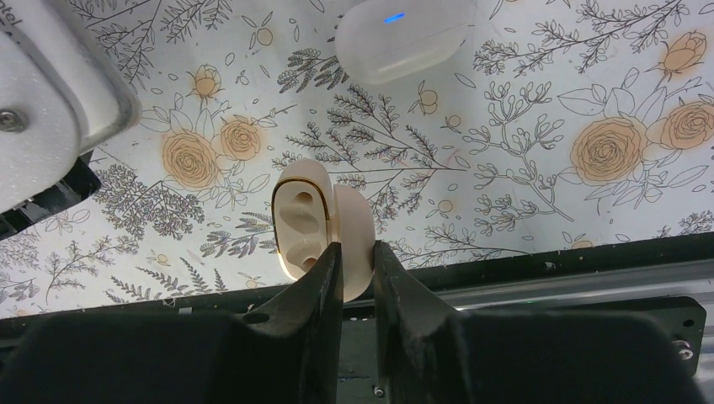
How far does the camera sit from the point at x=425, y=54 in centimetres?

17.9 cm

From where the camera stands, is the point at x=467, y=268 or the point at x=648, y=160 closer?

the point at x=648, y=160

Which one is more in the foreground, the point at x=260, y=161 or the point at x=636, y=25?

the point at x=636, y=25

camera to the point at x=153, y=157 distance pls
Use centimetres.

24.8 cm

